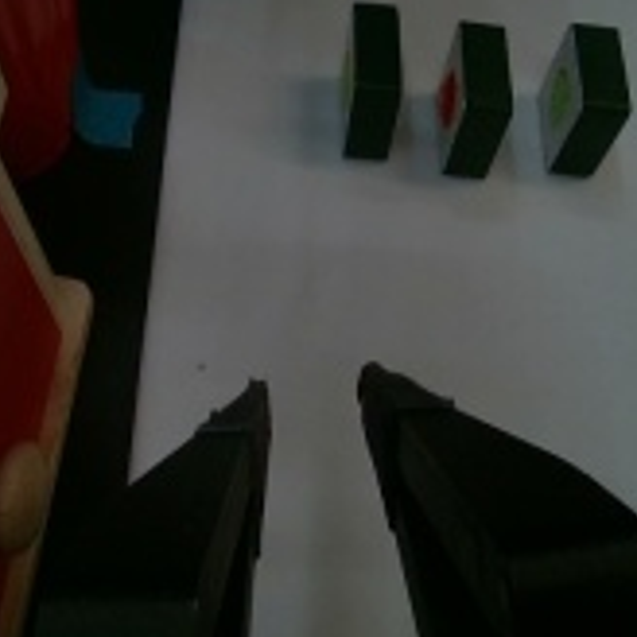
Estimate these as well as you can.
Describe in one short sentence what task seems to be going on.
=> A gripper seems to be about to pick up or move one of the small blocks on the white surface.
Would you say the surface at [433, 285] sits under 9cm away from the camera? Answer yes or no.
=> No
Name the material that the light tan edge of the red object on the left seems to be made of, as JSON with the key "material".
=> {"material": "wood"}
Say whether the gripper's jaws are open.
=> Yes, they are open.
